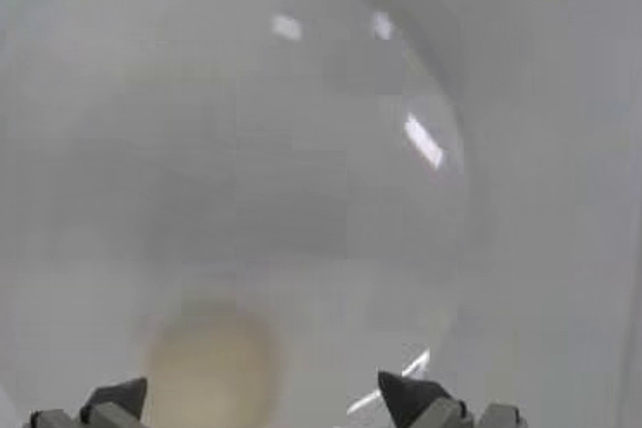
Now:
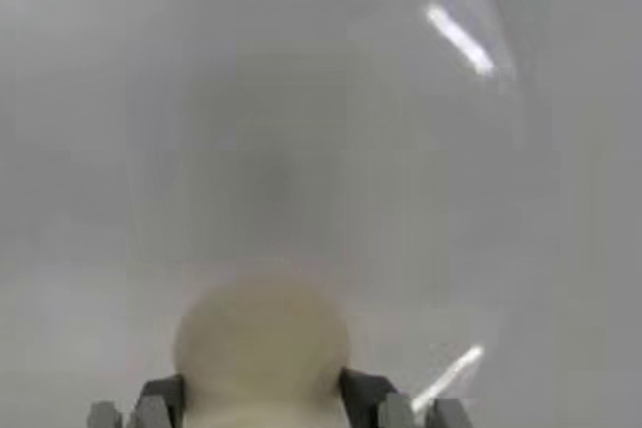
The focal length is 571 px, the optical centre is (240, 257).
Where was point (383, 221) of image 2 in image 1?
[351, 264]
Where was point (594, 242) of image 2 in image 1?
[515, 297]
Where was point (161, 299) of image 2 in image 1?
[175, 307]
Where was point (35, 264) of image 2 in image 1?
[83, 270]
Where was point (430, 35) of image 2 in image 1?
[398, 127]
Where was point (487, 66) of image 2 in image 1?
[439, 155]
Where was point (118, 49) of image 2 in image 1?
[164, 114]
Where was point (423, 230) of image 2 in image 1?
[381, 274]
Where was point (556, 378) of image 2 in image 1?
[477, 403]
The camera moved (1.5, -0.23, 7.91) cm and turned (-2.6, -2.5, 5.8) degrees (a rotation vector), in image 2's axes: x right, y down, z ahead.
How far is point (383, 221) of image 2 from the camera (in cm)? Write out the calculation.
In image 1: (351, 264)
Lens distortion: small
With the camera's turn undone = (351, 264) rotated by (2.6, 2.5, -5.8) degrees = (376, 225)
Disparity in x = 376 - 383 = -7 px, too small to triangulate
Depth ≈ 28.7 cm
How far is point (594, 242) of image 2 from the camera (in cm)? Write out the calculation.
In image 1: (515, 297)
Lens distortion: small
With the camera's turn undone = (515, 297) rotated by (2.6, 2.5, -5.8) degrees = (547, 242)
Disparity in x = 547 - 594 = -47 px
Pixels from centre = 547 - 240 = 307 px
Depth = (focal length · move right - pixels from centre · move ahead) / disparity = (571 · 1.5 - 307 · 7.91) / (-47) = (856.5 - 2428.37) / (-47) = -1571.87 / (-47) = 33.4 cm
